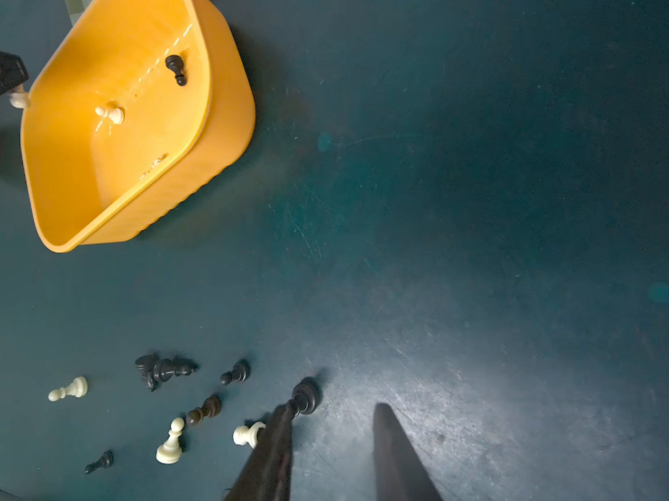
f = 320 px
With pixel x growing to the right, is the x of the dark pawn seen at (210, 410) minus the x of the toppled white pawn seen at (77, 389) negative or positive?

Positive

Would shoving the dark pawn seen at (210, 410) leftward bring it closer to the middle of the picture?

No

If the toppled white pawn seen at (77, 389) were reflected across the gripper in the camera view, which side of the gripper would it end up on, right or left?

Right

